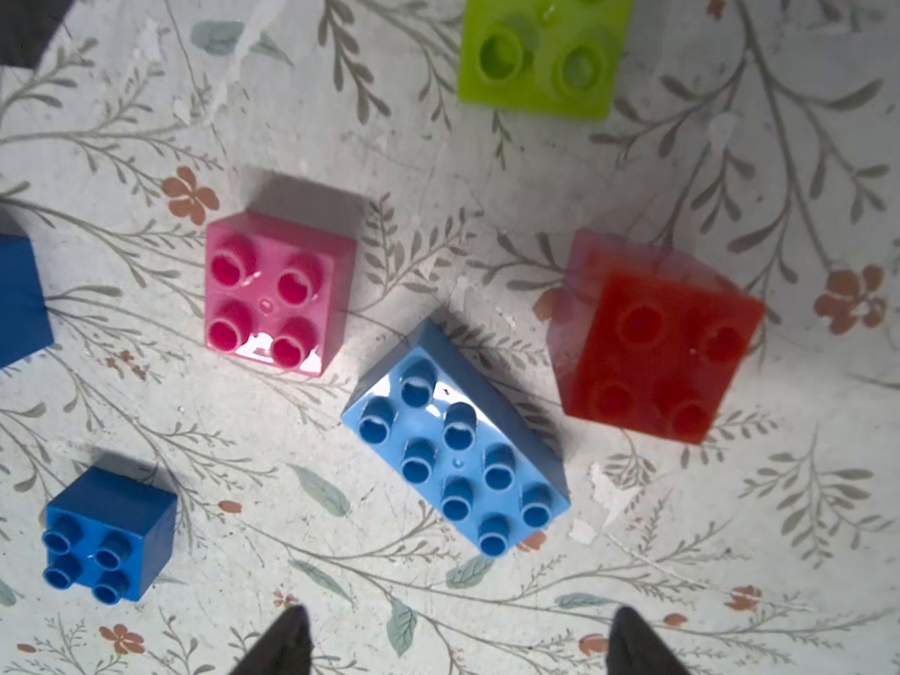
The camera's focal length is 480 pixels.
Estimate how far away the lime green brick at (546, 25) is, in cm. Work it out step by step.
Actual span ~ 3.2 cm
Edge pixels: (464, 16), (625, 34)
Apparent span = sqrt((625 - 464)**2 + (34 - 16)**2) = 162 px
Distance = focal length * actual span / apparent span = 480 * 3.2 / 162 = 9.5 cm
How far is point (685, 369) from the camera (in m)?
0.095
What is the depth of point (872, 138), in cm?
11.3
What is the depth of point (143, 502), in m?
0.164
